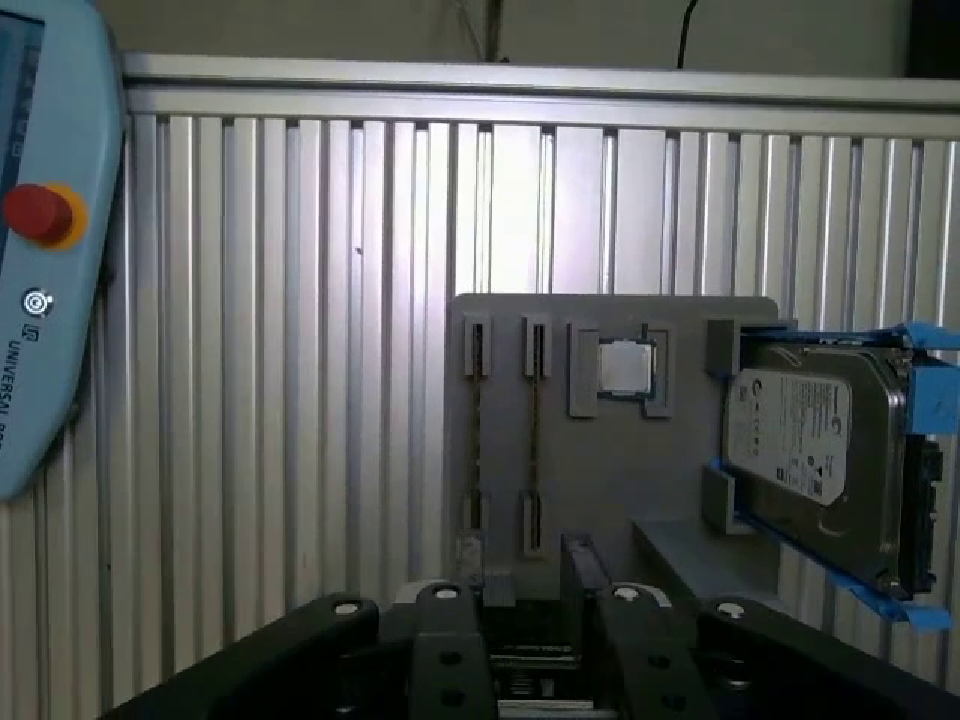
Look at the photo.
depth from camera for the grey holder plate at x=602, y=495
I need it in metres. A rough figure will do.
0.37 m.
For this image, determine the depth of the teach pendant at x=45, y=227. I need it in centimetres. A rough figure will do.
31 cm.
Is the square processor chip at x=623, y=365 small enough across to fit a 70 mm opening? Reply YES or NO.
YES.
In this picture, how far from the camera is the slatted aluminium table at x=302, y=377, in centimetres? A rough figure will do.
37 cm.
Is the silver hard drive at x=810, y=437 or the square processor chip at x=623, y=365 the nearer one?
The silver hard drive.
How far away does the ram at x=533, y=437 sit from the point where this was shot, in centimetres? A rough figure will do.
37 cm.
